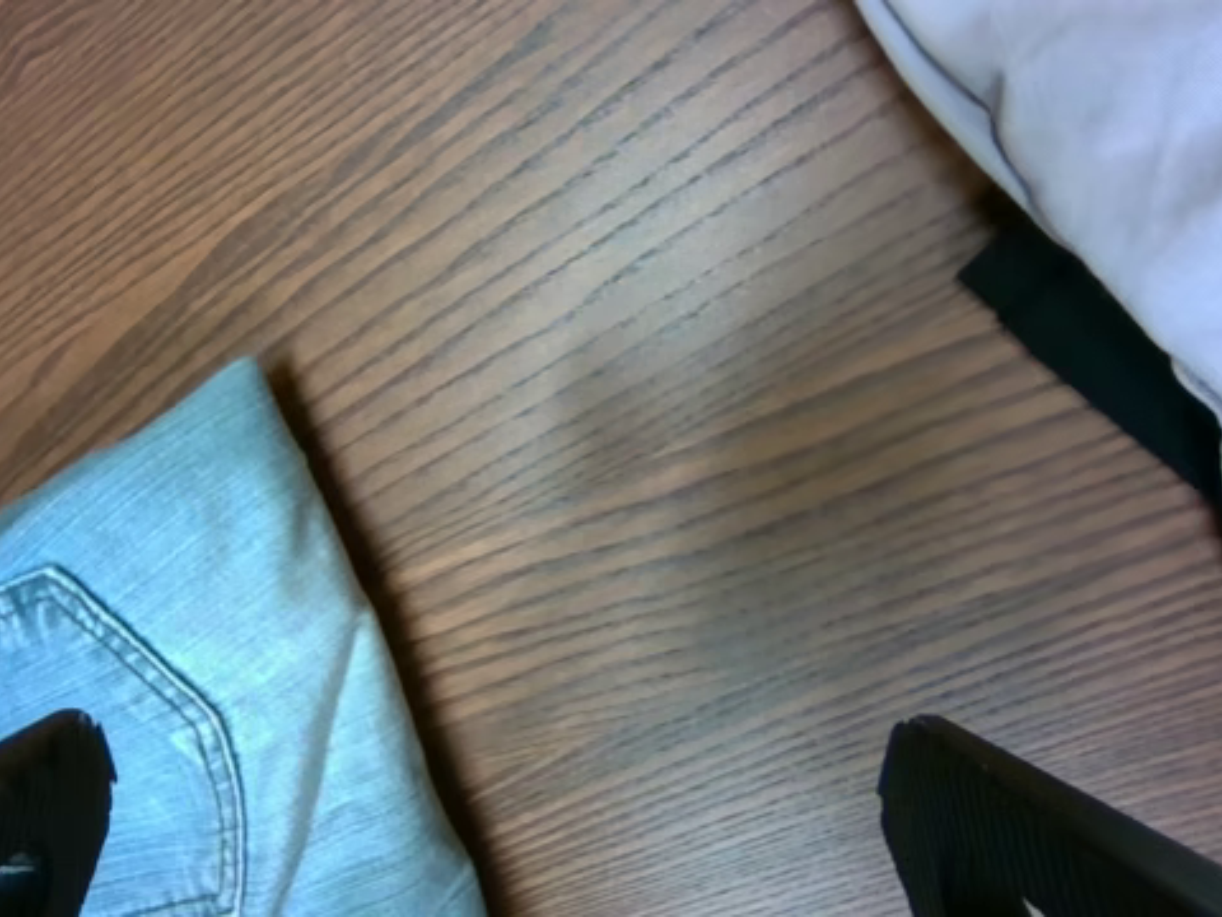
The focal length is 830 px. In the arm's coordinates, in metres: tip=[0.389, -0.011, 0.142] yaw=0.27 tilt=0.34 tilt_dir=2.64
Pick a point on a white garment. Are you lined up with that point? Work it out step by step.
White garment: at (1126, 105)
Where the gripper would land: (626, 479)
Offset right in the image ≈ 0.096 m
Offset up in the image ≈ 0.089 m
Image right, in the arm's axes = (cos(yaw), sin(yaw)) = (cos(0.27), sin(0.27)) = (0.964, 0.267)
Image up, in the arm's axes = (-sin(yaw), cos(yaw)) = (-0.267, 0.964)
Move = offset right · image right + offset up · image up = 0.096 · (0.964, 0.267) + 0.089 · (-0.267, 0.964) = (0.069, 0.111) m
Goal = tip + move = (0.389, -0.011) + (0.069, 0.111) = (0.458, 0.100) m
Length of the move = √(0.069² + 0.111²) = 0.131 m
Lined up (within 0.02 m)? 0.131 ≥ 0.02, so no
